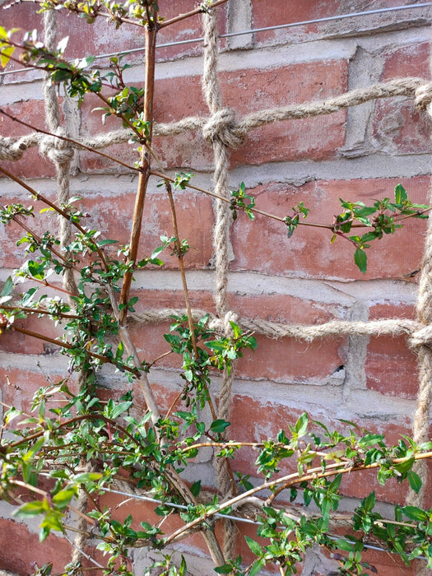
Q: Determine the length of the red brick @ (243, 103).
A: Around 19.3 centimeters, longest side.
Q: Can you estimate how wide the horizontal rope @ (303, 330) actually is?
A: About 1.1 centimeters, judging by the image.
Q: Give me the range from the camera to the metal wire @ (226, 515).
A: It's about 51.6 centimeters away.
